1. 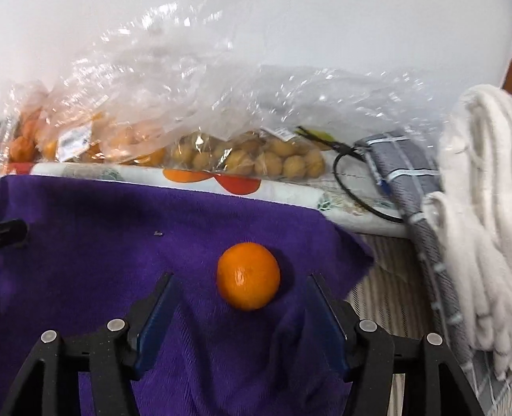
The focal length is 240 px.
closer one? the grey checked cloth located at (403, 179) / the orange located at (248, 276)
orange
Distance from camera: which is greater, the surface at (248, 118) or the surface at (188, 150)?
surface at (188, 150)
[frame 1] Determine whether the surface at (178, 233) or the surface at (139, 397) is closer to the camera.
surface at (139, 397)
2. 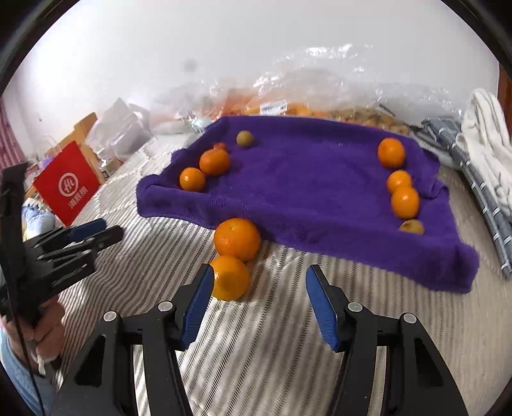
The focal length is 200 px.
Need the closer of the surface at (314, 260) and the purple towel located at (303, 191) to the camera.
surface at (314, 260)
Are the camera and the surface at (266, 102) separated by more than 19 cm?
Yep
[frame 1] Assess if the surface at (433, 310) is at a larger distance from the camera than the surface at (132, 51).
Nope
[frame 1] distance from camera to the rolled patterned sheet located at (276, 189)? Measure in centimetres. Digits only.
19.4
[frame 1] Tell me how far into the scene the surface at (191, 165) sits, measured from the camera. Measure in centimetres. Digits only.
21.7
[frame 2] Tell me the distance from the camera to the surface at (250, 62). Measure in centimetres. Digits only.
35.3
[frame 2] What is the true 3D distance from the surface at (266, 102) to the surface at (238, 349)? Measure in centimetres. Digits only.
40.3
